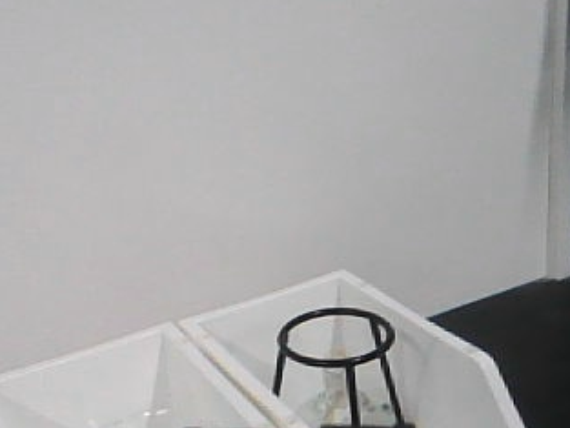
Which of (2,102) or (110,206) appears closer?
(2,102)

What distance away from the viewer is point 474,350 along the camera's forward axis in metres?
0.617

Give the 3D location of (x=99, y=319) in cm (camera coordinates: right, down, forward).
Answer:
(-15.2, 8.7, 73.2)

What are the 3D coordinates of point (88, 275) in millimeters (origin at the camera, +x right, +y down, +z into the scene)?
(-157, 50, 718)

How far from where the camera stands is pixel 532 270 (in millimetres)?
962

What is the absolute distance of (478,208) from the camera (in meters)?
0.901

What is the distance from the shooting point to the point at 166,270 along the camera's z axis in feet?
2.460

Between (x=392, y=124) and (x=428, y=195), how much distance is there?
0.288 feet

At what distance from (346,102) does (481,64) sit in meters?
0.150

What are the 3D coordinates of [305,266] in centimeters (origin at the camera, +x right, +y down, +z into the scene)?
(1.8, 4.9, 81.8)

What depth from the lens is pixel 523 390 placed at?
0.771m

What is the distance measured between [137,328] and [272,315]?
11.7 centimetres

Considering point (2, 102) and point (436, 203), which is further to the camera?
point (436, 203)

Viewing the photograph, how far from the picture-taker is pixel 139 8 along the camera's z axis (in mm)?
682

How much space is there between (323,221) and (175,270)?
146mm

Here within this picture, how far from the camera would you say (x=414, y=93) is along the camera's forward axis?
824 millimetres

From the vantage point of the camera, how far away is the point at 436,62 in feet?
2.710

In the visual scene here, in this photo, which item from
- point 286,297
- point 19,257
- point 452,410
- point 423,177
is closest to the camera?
point 452,410

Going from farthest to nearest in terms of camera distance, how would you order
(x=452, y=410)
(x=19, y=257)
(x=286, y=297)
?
(x=286, y=297) → (x=19, y=257) → (x=452, y=410)

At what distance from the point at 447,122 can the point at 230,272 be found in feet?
0.832

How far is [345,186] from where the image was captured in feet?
2.672

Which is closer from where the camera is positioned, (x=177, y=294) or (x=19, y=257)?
(x=19, y=257)

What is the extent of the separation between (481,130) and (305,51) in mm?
216
